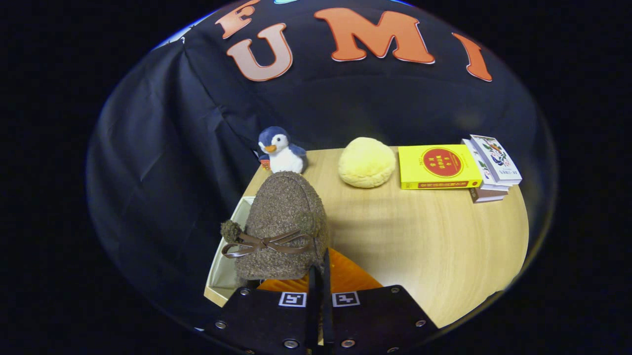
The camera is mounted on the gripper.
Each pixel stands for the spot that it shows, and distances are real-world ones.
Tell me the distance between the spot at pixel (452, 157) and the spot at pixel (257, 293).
About 58.6 centimetres
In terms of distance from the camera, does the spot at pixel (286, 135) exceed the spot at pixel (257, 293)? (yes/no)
Yes
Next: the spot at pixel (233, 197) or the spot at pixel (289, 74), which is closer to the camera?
The spot at pixel (289, 74)
